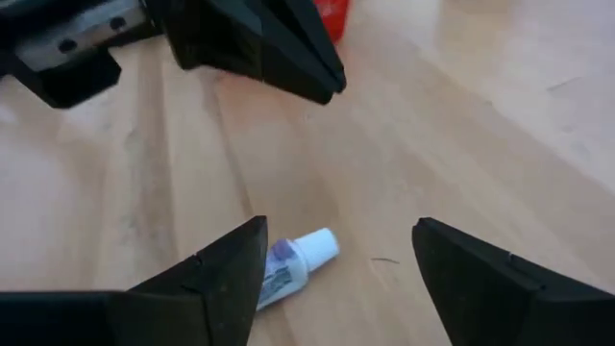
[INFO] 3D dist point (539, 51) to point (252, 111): 25.1 cm
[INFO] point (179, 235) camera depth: 18.1 cm
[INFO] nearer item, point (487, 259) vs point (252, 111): point (487, 259)
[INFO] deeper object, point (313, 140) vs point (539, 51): point (539, 51)
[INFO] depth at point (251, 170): 21.1 cm
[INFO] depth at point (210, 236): 17.9 cm
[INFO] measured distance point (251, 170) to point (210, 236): 5.3 cm
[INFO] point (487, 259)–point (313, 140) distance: 16.3 cm
